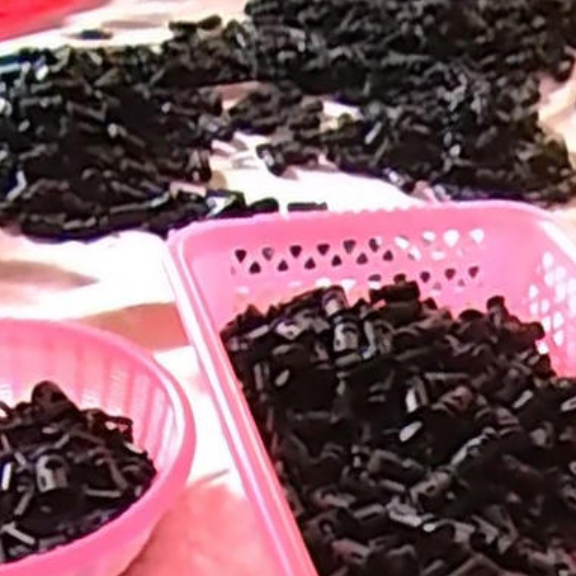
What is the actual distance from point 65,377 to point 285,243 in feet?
0.434

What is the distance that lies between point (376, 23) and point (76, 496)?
2.284ft

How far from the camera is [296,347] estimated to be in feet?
1.631

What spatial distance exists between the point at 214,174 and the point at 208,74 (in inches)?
6.74

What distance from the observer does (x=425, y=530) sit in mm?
400

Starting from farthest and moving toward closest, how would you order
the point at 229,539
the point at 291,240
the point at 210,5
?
1. the point at 210,5
2. the point at 291,240
3. the point at 229,539

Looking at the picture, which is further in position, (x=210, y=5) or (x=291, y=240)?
(x=210, y=5)

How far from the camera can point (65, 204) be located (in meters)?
0.692

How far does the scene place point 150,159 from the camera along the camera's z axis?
2.479 ft

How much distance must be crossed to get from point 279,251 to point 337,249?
0.102 feet

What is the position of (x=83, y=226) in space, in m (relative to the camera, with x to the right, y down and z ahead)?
(-0.128, -0.037, 0.686)

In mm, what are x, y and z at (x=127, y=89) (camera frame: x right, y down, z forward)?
(-118, -146, 817)

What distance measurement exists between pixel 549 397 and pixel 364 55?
0.502 m

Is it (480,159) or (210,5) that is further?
(210,5)

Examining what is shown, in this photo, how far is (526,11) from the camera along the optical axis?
3.436ft

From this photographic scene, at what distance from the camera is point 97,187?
2.306 feet

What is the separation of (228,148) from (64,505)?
16.07 inches

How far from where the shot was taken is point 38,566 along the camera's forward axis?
374mm

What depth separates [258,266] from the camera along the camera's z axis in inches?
21.86

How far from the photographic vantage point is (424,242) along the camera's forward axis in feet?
1.887

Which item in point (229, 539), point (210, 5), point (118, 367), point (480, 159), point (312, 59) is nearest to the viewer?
point (229, 539)

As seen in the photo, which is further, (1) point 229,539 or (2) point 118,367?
(2) point 118,367

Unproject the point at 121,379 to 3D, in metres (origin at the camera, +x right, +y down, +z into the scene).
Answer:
(-0.078, 0.044, 0.504)
